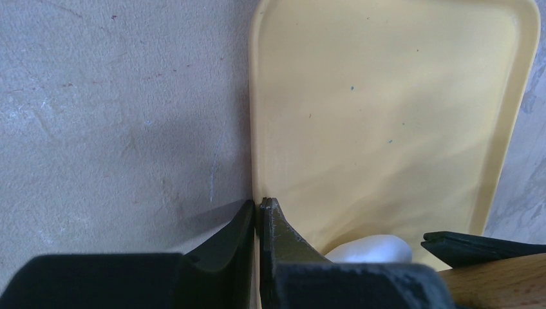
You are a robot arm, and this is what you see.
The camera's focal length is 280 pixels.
Input: Considering only the image's vertical axis, to reach the wooden rolling pin at [503, 283], which way does the yellow tray at [389, 77] need to move?
Output: down
Input: Horizontally in the photo, is the path from the wooden rolling pin at [503, 283] to the yellow tray at [389, 77] to the right or to the left?
Output: left
Input: If the yellow tray at [389, 77] is the reference, is the wooden rolling pin at [503, 283] closer to the camera or farther away?
Output: closer
